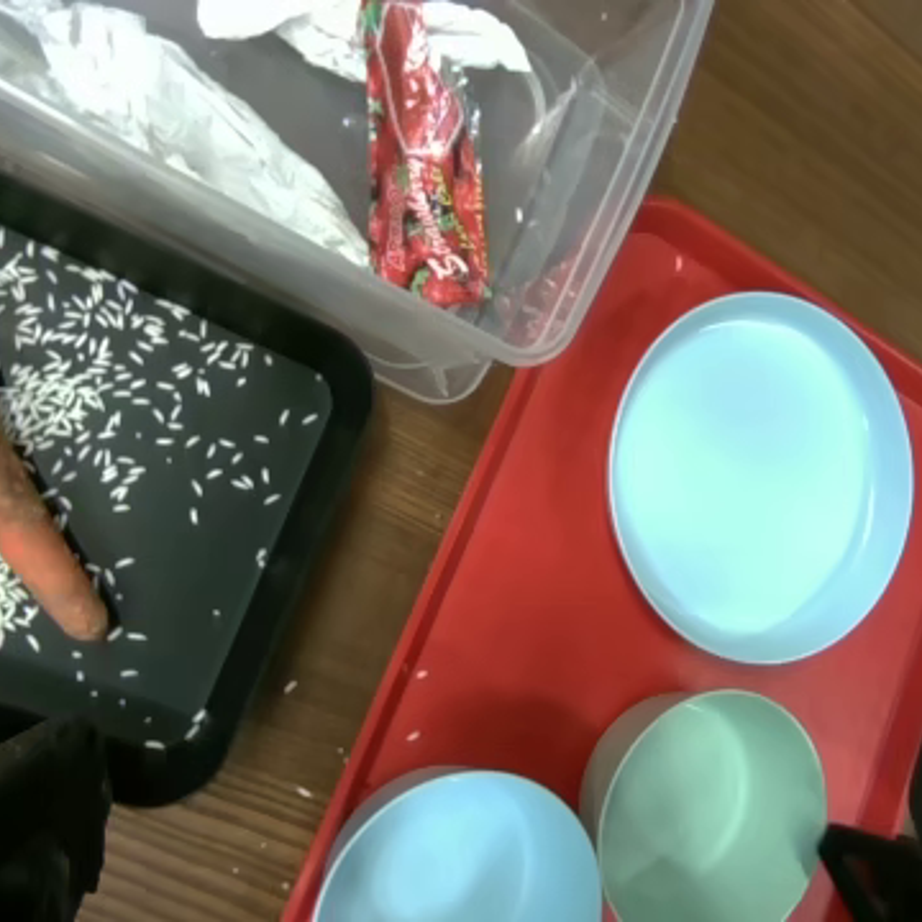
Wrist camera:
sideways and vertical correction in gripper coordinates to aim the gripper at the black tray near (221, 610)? Left 4.7 in, down 5.1 in
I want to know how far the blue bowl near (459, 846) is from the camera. Roughly 14.4 in
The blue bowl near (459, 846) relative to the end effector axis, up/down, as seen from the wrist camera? Down 9.5 in
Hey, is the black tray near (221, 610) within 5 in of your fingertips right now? No
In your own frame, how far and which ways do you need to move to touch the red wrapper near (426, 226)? Left 1.5 in, up 0.3 in, forward 11.7 in
